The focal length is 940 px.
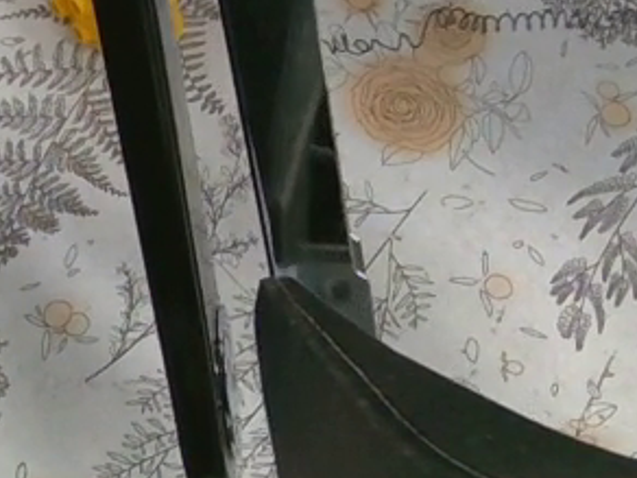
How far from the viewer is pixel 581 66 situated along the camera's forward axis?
391 millimetres

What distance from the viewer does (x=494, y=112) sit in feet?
1.229

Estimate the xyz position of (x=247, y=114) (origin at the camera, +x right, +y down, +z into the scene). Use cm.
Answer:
(-1.1, -1.9, 14.7)

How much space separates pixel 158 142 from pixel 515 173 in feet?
0.799

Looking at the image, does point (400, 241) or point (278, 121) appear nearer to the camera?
point (278, 121)

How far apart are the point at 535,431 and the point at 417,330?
0.780ft

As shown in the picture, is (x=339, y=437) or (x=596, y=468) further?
(x=339, y=437)

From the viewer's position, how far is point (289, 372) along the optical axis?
12.6 centimetres

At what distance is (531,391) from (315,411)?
0.228 m

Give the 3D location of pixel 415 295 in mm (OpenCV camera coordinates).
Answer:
(31, 19, 336)

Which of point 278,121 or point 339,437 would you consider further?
point 278,121

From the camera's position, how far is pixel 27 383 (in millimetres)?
299

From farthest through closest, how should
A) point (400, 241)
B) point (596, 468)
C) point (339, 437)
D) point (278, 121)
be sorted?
point (400, 241) → point (278, 121) → point (339, 437) → point (596, 468)

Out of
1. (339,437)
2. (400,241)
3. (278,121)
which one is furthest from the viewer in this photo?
(400,241)

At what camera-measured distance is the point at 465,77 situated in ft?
1.245

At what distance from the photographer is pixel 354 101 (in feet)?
1.205

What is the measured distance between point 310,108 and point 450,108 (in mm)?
233

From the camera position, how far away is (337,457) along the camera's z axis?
0.342ft

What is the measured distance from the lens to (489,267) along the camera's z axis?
1.134 ft

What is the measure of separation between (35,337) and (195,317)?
0.169 metres

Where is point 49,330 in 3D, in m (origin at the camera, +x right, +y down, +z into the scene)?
(-0.090, 0.031, 0.308)

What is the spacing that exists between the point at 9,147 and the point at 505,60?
0.195 meters

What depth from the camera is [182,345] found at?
0.517ft
